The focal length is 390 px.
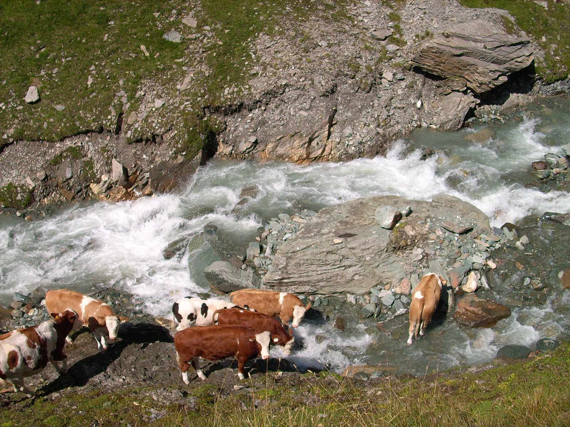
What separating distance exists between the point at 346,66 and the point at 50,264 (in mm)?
18042

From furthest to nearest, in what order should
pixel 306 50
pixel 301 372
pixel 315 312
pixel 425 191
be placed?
pixel 306 50 → pixel 425 191 → pixel 315 312 → pixel 301 372

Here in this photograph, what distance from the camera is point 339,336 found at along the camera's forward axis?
12633 mm

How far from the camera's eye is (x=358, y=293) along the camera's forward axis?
45.3ft

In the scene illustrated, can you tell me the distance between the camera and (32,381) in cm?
1012

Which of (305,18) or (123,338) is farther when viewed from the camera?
(305,18)

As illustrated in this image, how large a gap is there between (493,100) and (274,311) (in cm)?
1945

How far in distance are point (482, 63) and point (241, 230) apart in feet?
53.5

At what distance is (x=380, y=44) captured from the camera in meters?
24.2

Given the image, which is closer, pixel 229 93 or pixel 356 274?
pixel 356 274

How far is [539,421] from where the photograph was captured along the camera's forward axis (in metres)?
6.57

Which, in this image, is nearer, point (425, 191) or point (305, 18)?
point (425, 191)

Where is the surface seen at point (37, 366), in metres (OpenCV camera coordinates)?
(-6.16, 3.81, 9.80)

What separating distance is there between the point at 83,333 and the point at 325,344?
24.6 ft

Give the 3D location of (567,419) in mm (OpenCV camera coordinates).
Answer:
(4658, 3400, 6496)

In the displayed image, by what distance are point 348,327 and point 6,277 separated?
1337 centimetres

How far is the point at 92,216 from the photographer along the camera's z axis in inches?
734

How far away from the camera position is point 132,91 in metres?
21.6

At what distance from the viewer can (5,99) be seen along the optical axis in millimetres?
21531

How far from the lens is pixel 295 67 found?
22.2 m

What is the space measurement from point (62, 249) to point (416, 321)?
14432mm

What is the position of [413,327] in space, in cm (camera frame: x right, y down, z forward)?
(384, 341, 1181)

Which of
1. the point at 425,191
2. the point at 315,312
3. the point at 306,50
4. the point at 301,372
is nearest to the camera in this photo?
the point at 301,372
